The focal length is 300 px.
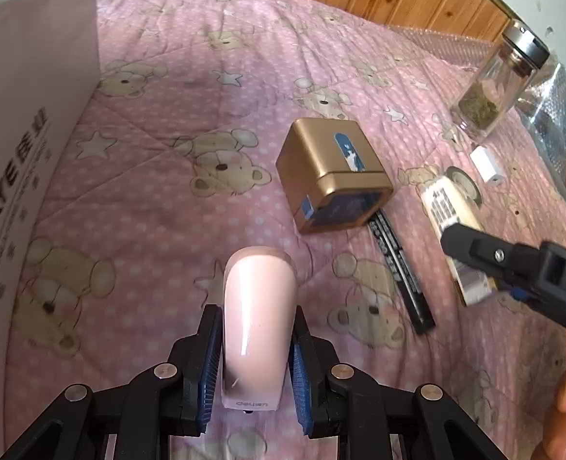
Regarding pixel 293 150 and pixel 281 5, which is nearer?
pixel 293 150

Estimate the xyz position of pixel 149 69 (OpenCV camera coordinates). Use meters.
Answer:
(-0.113, -0.143, 0.218)

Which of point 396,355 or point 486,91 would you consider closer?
point 396,355

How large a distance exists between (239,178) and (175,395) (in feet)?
0.45

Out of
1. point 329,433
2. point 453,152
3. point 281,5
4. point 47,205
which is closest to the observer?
point 329,433

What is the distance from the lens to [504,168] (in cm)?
34.0

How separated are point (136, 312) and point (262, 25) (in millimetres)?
364

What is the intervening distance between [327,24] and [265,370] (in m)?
0.49

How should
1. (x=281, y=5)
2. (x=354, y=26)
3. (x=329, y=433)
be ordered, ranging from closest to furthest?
(x=329, y=433) < (x=281, y=5) < (x=354, y=26)

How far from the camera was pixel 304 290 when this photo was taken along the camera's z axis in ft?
0.52

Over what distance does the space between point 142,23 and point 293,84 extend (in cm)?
20.2

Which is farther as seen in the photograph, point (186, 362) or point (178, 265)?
point (178, 265)

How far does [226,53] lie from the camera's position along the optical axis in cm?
26.1

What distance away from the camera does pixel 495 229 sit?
25.3 centimetres

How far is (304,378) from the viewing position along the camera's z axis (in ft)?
0.26

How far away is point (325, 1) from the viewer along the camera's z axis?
0.45 metres

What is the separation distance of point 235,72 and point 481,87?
33.0 cm

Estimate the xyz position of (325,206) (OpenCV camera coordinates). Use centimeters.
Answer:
(2.2, -1.2, 15.4)

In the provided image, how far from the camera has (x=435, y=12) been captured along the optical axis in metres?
0.45

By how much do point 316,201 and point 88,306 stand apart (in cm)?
12.6

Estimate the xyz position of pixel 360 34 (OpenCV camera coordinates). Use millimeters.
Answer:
(137, -323, 412)

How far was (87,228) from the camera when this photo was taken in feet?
0.45

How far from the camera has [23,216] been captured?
0.359 ft
